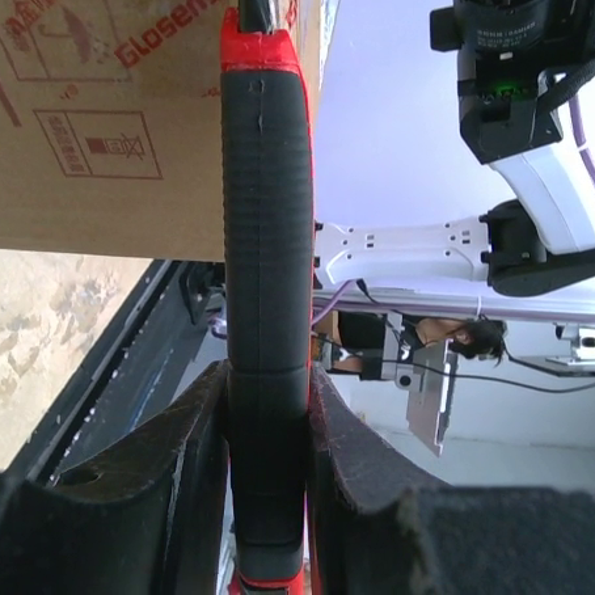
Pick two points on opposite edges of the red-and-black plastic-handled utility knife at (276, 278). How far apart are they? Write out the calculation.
Physical size: about 1.6 cm
Edge pixels: (228, 280), (311, 278)
Size in the image = sqrt((311 - 228)^2 + (280 - 278)^2) = 83 px
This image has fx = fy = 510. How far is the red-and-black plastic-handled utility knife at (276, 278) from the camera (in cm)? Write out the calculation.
Distance = focal length * physical size / size in the image = 510 * 1.6 / 83 = 9.8 cm
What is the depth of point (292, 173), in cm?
9.3
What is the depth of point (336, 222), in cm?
95.2
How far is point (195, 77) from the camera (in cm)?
12.1
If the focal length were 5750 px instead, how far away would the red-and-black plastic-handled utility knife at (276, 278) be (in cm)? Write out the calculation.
Distance = focal length * physical size / size in the image = 5750 * 1.6 / 83 = 110.8 cm
